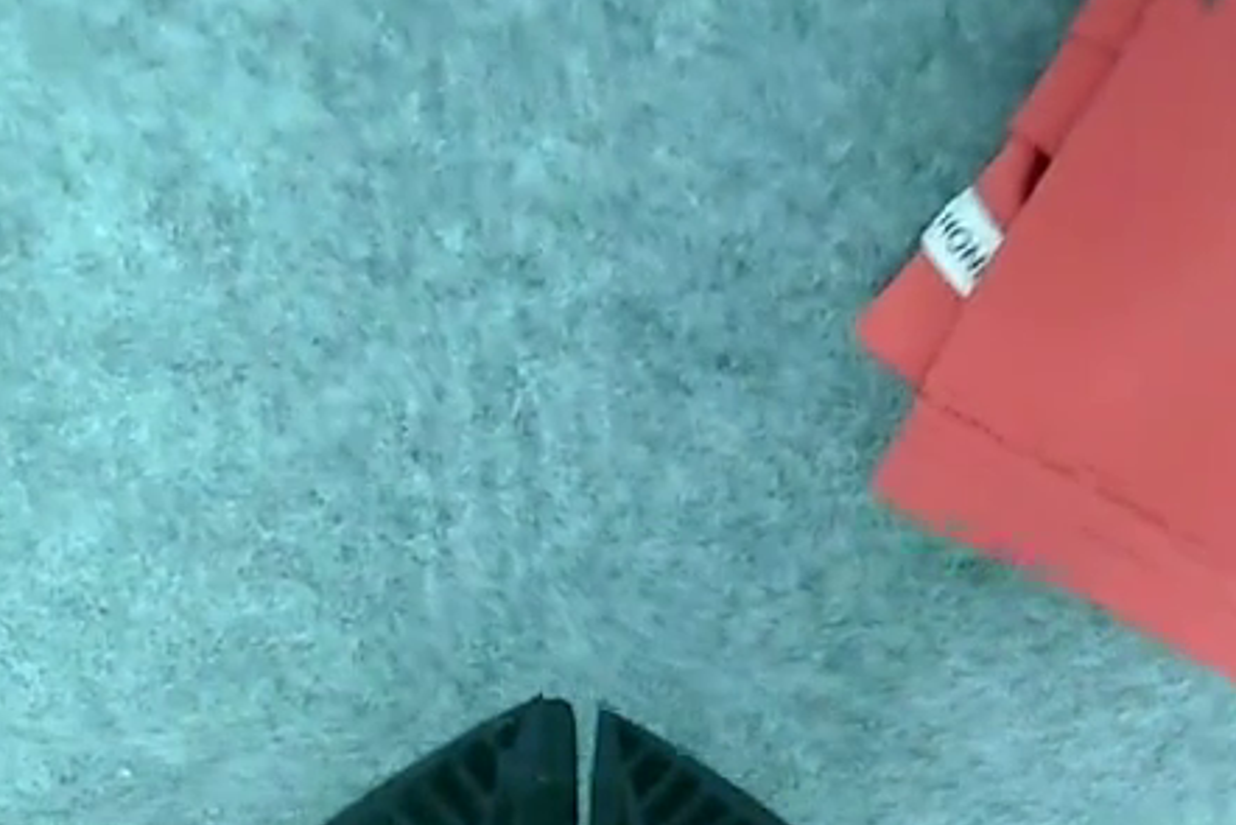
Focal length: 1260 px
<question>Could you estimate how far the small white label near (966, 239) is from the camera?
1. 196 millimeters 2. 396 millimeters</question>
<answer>1</answer>
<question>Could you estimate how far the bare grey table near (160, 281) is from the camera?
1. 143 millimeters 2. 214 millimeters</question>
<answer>2</answer>
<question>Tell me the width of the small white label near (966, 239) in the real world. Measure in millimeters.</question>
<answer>11 millimeters</answer>
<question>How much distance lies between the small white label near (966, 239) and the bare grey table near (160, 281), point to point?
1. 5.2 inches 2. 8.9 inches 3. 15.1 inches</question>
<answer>1</answer>
